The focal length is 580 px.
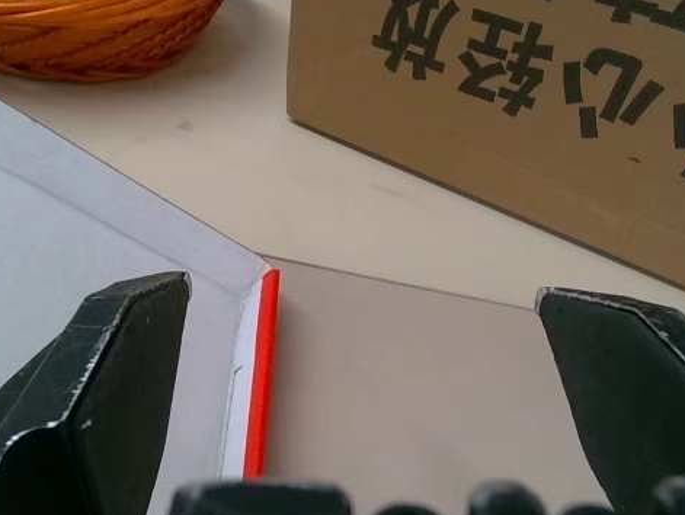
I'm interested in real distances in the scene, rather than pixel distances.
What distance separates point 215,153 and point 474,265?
0.556 ft

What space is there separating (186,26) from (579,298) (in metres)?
0.380

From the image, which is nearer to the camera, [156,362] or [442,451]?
[156,362]

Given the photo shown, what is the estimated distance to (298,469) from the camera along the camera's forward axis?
20.5cm

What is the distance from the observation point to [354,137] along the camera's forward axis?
0.363 meters

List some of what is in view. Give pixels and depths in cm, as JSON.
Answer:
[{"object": "lid", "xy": [42, 252], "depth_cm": 20.1}]

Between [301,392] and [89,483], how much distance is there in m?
0.174

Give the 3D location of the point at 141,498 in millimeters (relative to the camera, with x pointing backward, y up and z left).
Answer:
(-73, -31, 26)

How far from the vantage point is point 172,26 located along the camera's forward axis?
38.3 cm

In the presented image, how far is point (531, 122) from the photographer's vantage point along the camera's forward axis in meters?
0.303

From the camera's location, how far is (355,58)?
33.7cm

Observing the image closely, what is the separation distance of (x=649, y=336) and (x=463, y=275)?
227mm

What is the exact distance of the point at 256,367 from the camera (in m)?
0.221

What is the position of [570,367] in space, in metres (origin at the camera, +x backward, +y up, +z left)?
(-0.094, -0.018, -0.037)

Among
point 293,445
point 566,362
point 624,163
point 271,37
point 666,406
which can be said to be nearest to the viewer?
point 666,406

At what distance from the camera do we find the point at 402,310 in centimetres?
27.4

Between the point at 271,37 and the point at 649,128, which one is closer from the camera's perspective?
the point at 649,128

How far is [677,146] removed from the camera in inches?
10.85
